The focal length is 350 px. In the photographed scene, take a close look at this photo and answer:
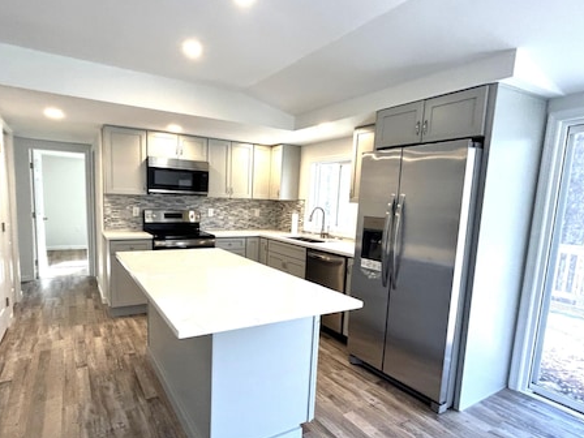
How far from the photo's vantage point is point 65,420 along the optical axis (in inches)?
75.2

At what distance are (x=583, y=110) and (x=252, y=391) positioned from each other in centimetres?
281

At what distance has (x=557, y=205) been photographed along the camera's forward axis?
2733 mm

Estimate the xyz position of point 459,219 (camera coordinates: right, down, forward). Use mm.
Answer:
(1042, 17, 2324)

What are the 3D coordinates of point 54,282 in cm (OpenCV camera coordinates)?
(-369, 98, 497)

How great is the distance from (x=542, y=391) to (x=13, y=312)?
513 cm

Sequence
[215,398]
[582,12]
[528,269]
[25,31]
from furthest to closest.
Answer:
[528,269] → [25,31] → [582,12] → [215,398]

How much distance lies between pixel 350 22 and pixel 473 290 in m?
1.89

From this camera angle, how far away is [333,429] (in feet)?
6.85

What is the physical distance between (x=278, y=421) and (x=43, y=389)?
1722 mm

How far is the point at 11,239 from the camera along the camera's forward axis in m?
3.67

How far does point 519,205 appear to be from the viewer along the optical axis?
2.65 metres

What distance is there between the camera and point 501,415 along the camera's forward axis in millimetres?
2449

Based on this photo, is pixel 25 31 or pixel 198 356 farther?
pixel 25 31

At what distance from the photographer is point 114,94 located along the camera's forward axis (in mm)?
2884

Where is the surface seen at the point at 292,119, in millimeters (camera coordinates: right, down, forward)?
(-23, -1130, 4127)

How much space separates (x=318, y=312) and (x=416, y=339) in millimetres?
1285

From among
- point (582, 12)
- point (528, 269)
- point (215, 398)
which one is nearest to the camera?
point (215, 398)

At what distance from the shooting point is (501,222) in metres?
2.53

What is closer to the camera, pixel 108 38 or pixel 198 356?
pixel 198 356

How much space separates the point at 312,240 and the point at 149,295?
114 inches

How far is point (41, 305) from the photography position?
3.91m
